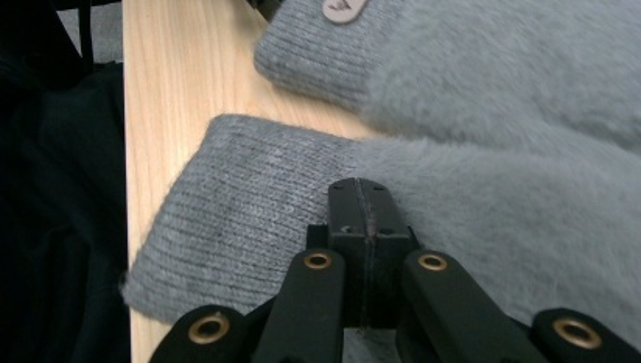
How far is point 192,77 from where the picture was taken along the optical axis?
189 mm

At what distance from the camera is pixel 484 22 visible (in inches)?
5.63

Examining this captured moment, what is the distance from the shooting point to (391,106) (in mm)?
141

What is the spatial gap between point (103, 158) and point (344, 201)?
0.25 m

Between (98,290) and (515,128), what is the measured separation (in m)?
0.27

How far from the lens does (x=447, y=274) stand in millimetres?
67

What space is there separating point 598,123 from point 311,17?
0.409ft

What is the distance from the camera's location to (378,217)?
0.282 ft

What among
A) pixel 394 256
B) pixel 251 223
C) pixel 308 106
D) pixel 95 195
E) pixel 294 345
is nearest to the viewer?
pixel 294 345

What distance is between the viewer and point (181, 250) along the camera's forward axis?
0.13 m

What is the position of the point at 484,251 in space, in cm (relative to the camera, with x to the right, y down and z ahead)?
(4.8, 2.0, 9.8)

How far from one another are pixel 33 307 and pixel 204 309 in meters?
0.25

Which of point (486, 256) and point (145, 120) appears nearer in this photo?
point (486, 256)

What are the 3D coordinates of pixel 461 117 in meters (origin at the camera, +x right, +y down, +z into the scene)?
(0.055, -0.025, 0.130)

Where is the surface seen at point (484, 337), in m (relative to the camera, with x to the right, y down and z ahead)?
(0.025, 0.024, 0.051)

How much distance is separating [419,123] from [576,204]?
0.06m

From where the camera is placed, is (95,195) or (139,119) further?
(95,195)

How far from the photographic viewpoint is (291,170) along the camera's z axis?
0.12 m

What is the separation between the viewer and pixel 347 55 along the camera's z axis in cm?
14.6

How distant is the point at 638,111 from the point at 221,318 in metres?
0.16

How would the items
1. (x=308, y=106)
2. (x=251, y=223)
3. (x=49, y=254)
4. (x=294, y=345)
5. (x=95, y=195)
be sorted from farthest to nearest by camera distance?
(x=95, y=195) → (x=49, y=254) → (x=308, y=106) → (x=251, y=223) → (x=294, y=345)

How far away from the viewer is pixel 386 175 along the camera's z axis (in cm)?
12.4

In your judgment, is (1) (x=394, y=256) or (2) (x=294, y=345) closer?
(2) (x=294, y=345)
